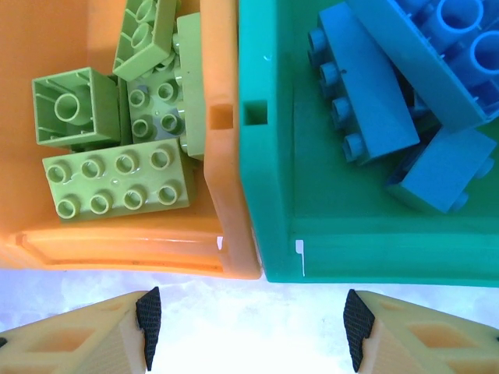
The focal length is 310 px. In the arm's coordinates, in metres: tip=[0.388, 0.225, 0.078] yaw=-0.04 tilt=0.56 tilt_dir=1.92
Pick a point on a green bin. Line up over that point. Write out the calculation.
Green bin: at (273, 195)
Spot straight below the gripper: (266, 284)
Error right in the image ~ 0.008 m
Error up in the image ~ 0.033 m
Image right, in the arm's axes = (cos(yaw), sin(yaw)) = (cos(-0.04), sin(-0.04)) = (0.999, -0.040)
Image up, in the arm's axes = (-sin(yaw), cos(yaw)) = (0.040, 0.999)
Move = error right * image right + error up * image up = 0.008 * (0.999, -0.040) + 0.033 * (0.040, 0.999) = (0.009, 0.033) m
Goal = tip + move = (0.388, 0.225) + (0.009, 0.033) = (0.397, 0.258) m
Distance to move = sqrt(0.009**2 + 0.033**2) = 0.034 m
Lined up already (within 0.02 m)? 0.034 >= 0.02, so no
